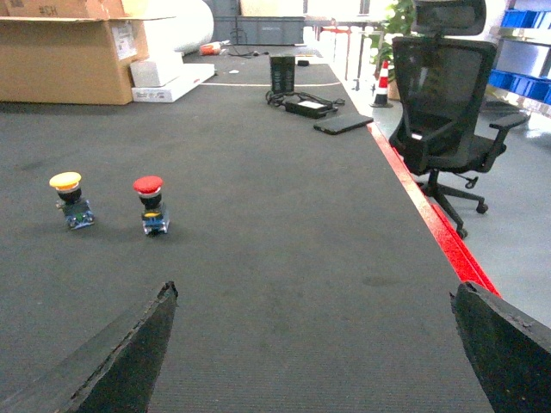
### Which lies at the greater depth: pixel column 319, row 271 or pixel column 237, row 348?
Pixel column 319, row 271.

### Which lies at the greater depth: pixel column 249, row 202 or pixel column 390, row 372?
Pixel column 249, row 202.

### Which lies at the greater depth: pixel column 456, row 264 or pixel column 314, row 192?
Pixel column 314, row 192.

